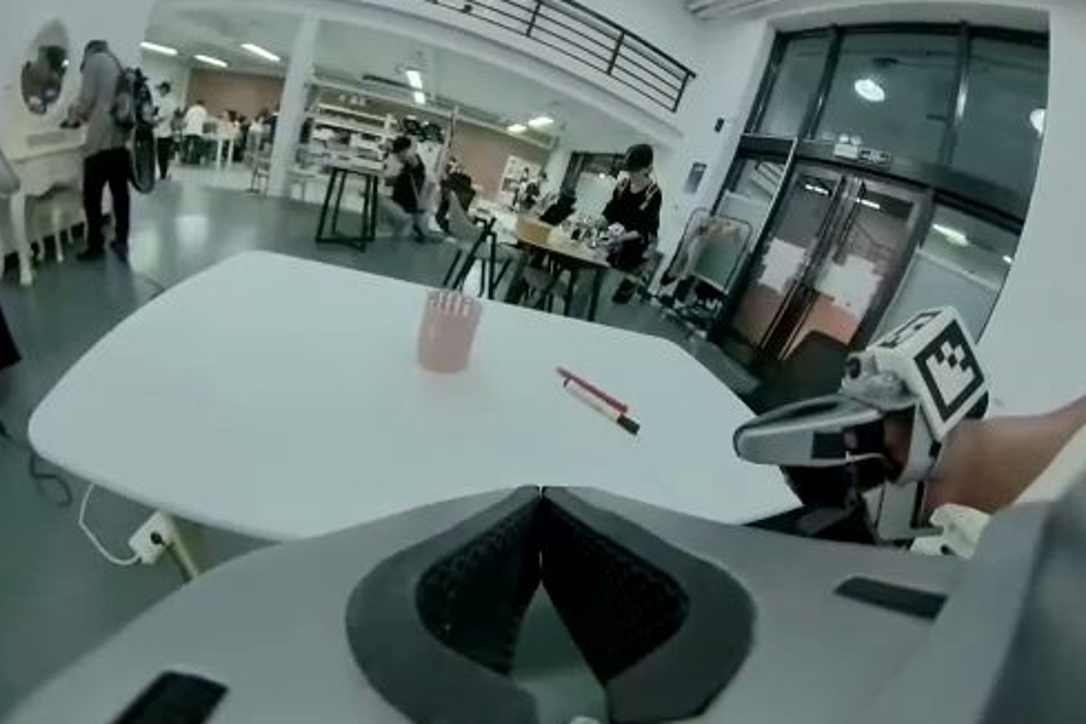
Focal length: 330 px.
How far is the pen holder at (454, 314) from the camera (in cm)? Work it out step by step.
Real size ~ 12.2 cm
Opposite edges: (437, 372), (457, 292)
Apparent size = sqrt((457 - 437)**2 + (372 - 292)**2) = 82 px
Depth = focal length * real size / apparent size = 330 * 12.2 / 82 = 49.1 cm
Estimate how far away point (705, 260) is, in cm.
415.5
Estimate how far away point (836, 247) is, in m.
2.727
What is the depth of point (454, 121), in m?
4.082
